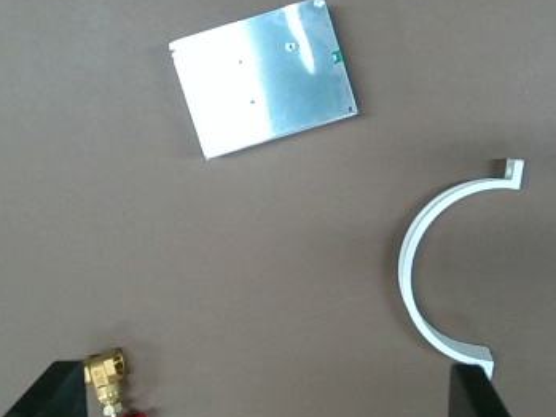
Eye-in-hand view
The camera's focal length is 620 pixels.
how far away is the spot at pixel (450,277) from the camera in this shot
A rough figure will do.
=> 22 inches.
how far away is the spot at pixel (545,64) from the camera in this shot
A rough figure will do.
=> 20 inches.
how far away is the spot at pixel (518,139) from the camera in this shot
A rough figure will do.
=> 21 inches.
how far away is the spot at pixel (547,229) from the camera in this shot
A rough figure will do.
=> 21 inches.
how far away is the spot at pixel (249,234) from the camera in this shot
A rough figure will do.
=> 22 inches.
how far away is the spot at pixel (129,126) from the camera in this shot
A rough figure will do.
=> 21 inches.
